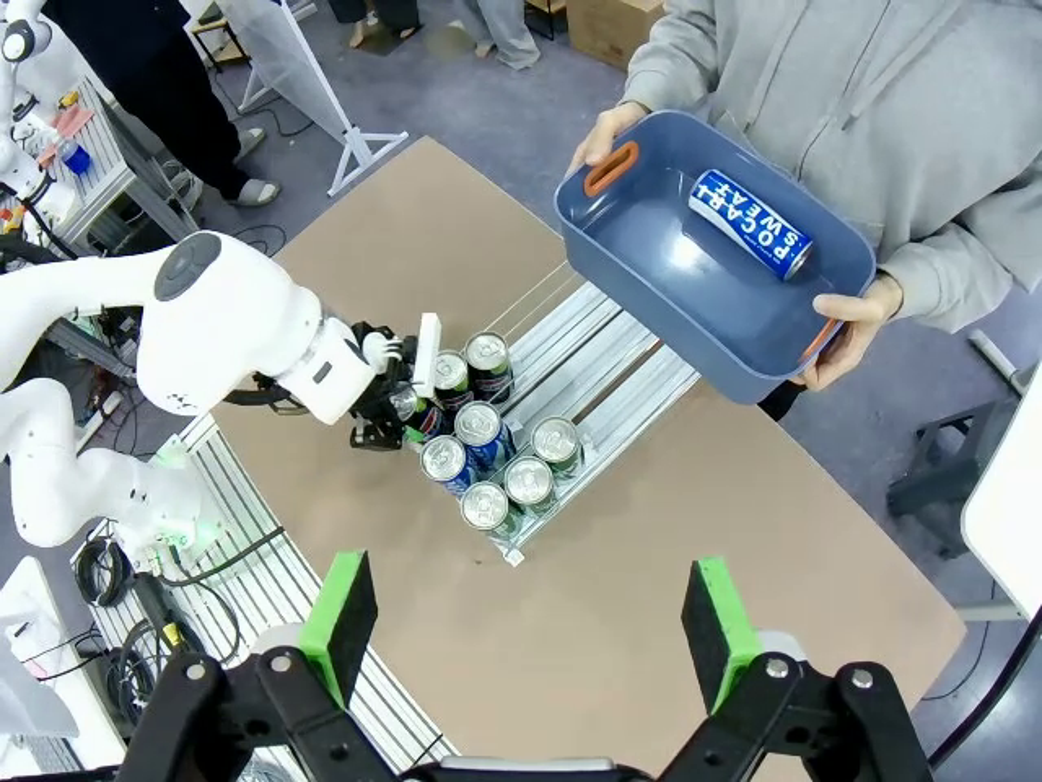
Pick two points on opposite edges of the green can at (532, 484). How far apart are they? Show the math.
Actual size ≈ 5.1 cm
Edge pixels: (515, 502), (549, 468)
Apparent size = √((549 - 515)² + (502 - 468)²) = 48 px
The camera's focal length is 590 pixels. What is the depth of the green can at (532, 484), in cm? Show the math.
Depth = focal length · actual size / apparent size = 590 · 5.1 / 48 = 62.7 cm
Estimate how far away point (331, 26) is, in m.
2.53
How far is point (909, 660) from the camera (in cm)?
60.9
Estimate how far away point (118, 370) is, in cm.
182.2
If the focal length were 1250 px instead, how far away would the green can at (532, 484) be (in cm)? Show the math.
Depth = focal length · actual size / apparent size = 1250 · 5.1 / 48 = 132.8 cm
